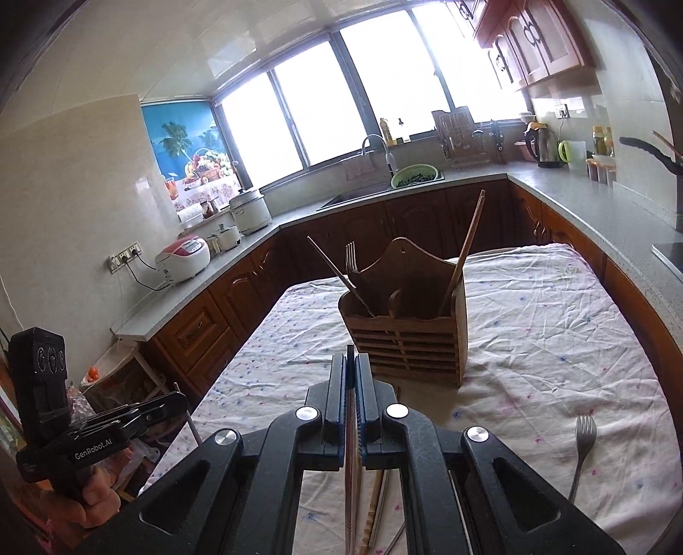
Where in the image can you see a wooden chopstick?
(351, 483)

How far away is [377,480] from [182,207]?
7.032 feet

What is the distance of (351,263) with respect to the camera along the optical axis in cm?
35.6

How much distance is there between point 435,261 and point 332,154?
2.092 meters

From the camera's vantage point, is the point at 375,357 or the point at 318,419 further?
the point at 375,357

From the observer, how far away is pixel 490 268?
0.510m

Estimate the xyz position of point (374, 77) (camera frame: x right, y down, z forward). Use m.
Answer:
(0.217, -1.711, 1.553)

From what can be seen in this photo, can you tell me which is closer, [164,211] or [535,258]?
[535,258]

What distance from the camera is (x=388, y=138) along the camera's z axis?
1643mm

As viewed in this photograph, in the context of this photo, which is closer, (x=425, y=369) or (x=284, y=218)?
(x=425, y=369)

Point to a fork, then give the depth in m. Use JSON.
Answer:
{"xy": [351, 258], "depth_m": 0.355}

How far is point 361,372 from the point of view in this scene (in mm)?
106

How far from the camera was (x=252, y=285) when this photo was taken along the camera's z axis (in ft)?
4.680

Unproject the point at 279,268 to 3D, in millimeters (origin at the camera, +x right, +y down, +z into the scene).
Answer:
(-433, -157, 1655)

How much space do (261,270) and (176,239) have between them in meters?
0.701

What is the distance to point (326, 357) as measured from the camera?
458 millimetres

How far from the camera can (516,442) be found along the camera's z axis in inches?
8.27

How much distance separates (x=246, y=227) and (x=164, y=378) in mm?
1184

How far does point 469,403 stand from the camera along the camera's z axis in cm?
28.3
